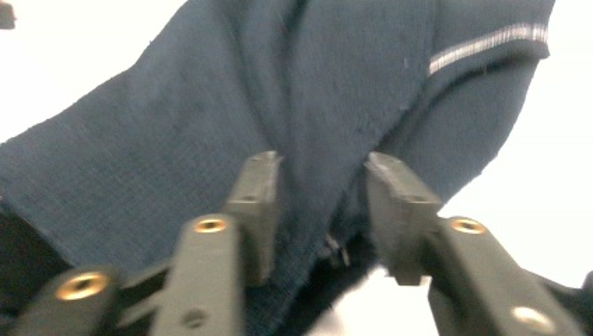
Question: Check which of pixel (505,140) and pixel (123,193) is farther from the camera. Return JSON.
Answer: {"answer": "pixel (505,140)"}

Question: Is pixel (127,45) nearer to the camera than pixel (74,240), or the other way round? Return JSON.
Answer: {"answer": "pixel (74,240)"}

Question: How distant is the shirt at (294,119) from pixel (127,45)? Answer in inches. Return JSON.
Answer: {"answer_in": 8.7}

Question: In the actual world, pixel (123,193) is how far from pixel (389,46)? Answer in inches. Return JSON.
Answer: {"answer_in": 5.8}

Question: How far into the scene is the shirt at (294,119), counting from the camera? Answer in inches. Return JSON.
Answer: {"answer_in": 6.0}

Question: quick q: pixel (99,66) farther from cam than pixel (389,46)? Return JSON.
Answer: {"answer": true}

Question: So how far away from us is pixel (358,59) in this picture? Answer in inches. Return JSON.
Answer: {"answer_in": 6.2}

